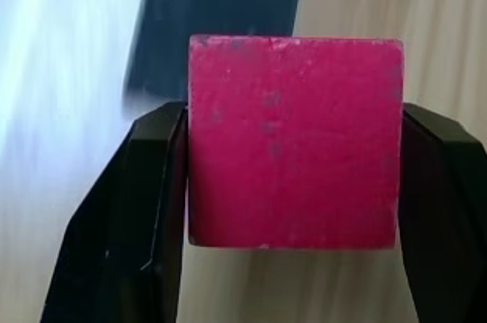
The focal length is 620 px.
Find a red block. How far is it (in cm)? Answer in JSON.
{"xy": [294, 117], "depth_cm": 11.7}
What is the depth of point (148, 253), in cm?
8.1
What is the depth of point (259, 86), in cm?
11.7
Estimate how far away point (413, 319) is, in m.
0.180
